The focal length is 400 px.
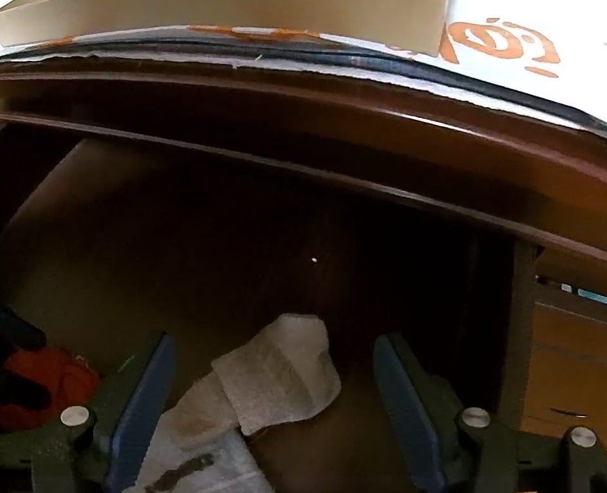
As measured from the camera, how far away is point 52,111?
17.4 cm

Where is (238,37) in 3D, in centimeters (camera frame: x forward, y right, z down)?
(12.5, -2.2, -7.5)

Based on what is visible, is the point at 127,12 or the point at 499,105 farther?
the point at 127,12

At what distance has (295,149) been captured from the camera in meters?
0.15

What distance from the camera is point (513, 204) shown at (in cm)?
12.9

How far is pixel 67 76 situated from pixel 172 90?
6.3 centimetres

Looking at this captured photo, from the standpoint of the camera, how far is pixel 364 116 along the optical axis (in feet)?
0.39

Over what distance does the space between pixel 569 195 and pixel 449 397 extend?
3.24 inches

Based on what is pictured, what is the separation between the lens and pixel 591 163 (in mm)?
100

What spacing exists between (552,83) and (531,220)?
2.03 inches

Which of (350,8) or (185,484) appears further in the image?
(185,484)

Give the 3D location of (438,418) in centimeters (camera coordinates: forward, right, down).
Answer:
(7.5, 2.9, 3.7)

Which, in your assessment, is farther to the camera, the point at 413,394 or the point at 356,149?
the point at 356,149

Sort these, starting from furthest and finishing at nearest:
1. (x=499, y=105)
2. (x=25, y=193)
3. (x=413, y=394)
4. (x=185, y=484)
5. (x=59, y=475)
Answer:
(x=25, y=193) > (x=185, y=484) > (x=499, y=105) > (x=413, y=394) > (x=59, y=475)

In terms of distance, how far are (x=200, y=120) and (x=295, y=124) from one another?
4.3cm

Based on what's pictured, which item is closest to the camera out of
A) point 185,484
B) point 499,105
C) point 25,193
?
point 499,105

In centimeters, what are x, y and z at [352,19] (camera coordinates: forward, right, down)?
(12.2, 1.9, -8.0)

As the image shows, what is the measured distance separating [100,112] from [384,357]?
0.539ft

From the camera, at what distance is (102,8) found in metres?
0.14

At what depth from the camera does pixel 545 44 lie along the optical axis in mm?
134

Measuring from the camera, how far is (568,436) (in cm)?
6.5

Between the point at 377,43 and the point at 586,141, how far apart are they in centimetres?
7.7

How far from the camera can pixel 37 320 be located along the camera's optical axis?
0.22 meters
